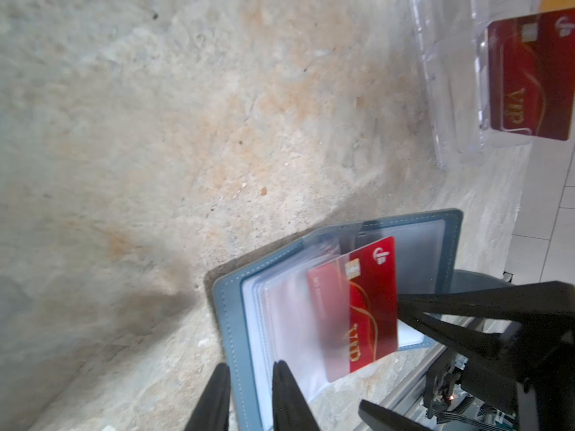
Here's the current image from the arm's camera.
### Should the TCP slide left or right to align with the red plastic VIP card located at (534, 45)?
Right

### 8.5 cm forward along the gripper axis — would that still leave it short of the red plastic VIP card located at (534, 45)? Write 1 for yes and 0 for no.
1

